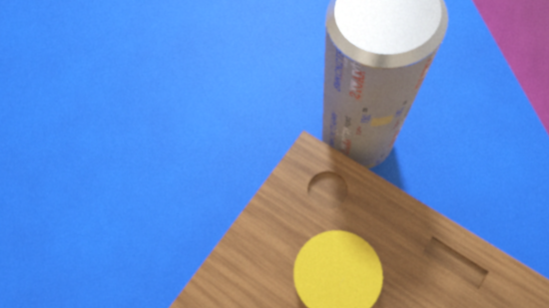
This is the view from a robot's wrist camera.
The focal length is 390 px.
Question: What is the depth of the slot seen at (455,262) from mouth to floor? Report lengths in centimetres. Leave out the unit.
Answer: 0.4

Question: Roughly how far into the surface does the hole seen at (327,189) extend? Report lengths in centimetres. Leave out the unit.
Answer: 0.4

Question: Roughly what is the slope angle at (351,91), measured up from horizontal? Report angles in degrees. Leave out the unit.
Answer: 90

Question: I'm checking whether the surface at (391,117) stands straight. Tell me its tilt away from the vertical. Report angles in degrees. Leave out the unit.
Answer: 0

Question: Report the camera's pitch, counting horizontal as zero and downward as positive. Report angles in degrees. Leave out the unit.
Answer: 67

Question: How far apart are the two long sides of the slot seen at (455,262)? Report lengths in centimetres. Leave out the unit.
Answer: 1.2

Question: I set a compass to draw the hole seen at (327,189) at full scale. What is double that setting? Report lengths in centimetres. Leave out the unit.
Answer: 2.5

